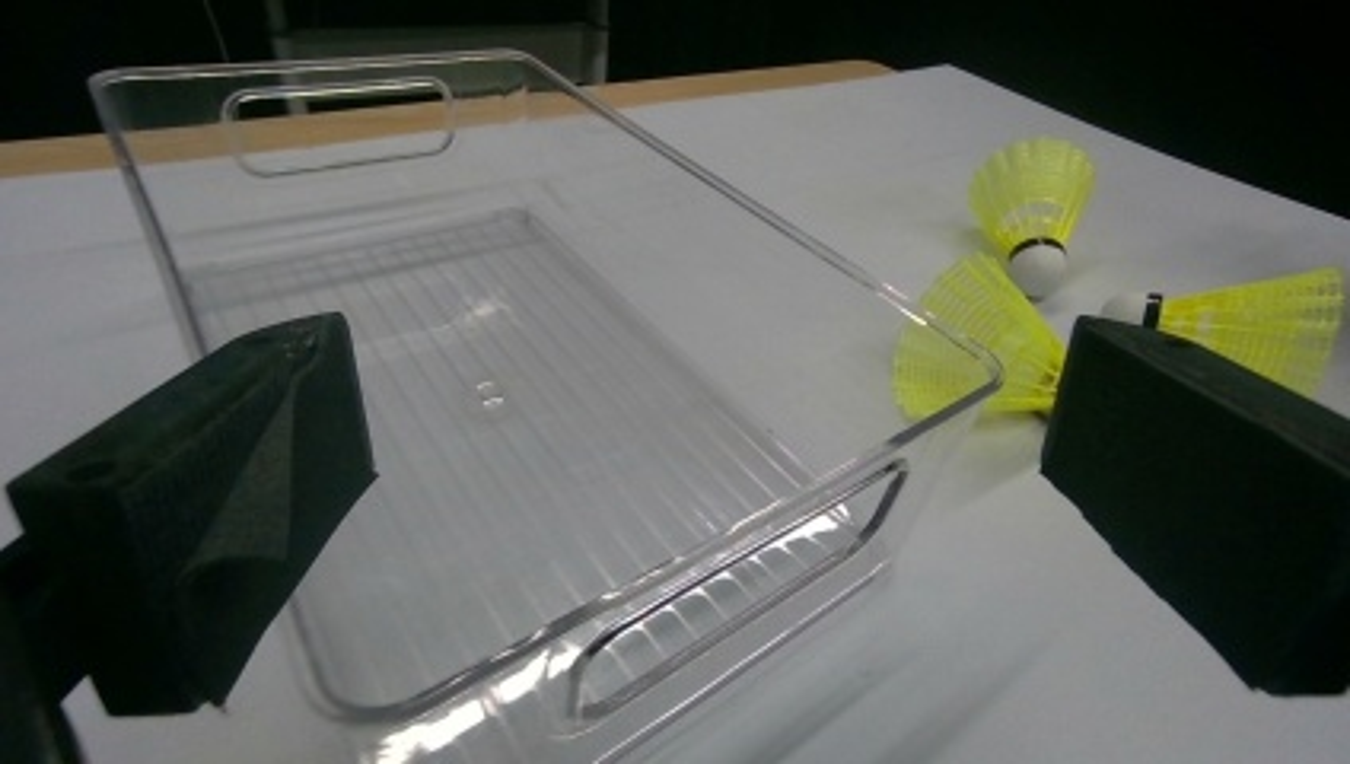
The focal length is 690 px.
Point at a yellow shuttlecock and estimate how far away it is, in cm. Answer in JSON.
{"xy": [1033, 179], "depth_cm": 36.0}
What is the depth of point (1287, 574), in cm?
6.2
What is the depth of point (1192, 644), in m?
0.204
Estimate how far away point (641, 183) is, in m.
0.259
